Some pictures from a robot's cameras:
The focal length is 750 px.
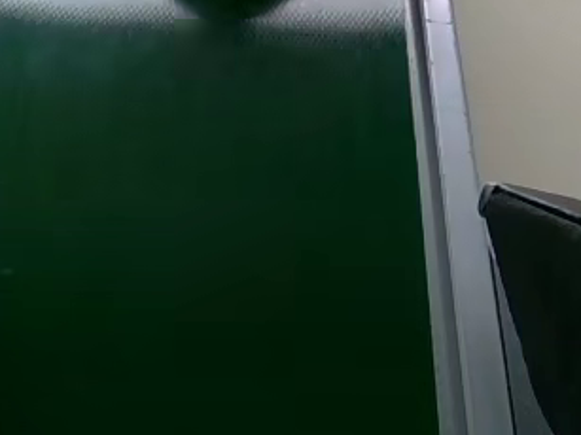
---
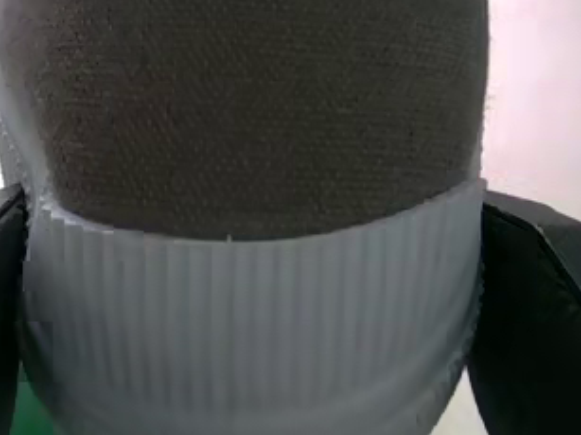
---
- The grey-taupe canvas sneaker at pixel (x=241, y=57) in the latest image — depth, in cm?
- approx. 6.9 centimeters
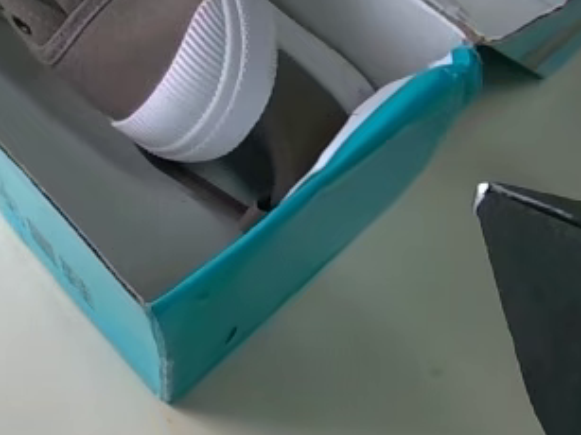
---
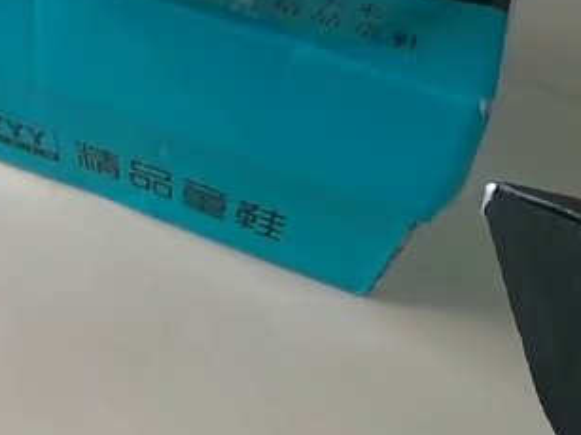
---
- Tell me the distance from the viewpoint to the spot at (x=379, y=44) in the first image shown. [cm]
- approx. 16.1 centimeters
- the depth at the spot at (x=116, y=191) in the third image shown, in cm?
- approx. 27.6 centimeters
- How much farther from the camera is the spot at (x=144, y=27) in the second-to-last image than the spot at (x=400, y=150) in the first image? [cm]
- 9.4 centimeters
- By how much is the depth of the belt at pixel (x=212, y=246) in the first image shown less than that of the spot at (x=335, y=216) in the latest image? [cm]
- 9.5 centimeters
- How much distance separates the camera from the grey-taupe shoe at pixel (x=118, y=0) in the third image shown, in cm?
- approx. 24.2 centimeters
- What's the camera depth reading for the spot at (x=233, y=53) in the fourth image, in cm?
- approx. 18.8 centimeters
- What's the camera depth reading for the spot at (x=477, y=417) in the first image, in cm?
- approx. 11.9 centimeters
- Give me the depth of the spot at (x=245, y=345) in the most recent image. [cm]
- approx. 25.1 centimeters
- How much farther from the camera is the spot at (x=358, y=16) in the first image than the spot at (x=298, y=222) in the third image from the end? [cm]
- 9.2 centimeters
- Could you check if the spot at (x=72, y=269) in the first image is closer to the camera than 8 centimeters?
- no
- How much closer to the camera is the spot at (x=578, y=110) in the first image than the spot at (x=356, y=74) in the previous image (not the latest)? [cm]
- 6.0 centimeters
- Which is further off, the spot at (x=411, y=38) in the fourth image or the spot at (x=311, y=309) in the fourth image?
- the spot at (x=311, y=309) in the fourth image
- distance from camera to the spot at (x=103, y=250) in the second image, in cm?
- approx. 7.2 centimeters
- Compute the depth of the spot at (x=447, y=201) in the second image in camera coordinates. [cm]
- approx. 7.9 centimeters
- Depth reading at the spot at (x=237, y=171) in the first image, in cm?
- approx. 14.3 centimeters
